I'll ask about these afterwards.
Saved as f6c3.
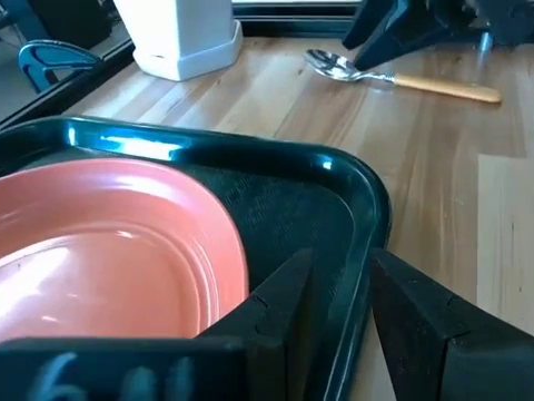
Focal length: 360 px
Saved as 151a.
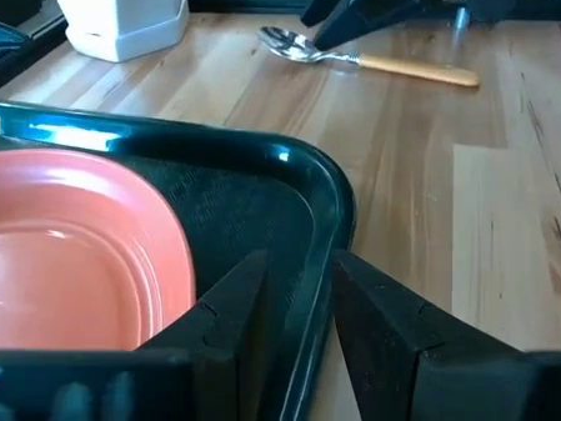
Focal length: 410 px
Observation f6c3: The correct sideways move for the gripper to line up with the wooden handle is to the right.
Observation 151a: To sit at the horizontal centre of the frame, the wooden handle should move left.
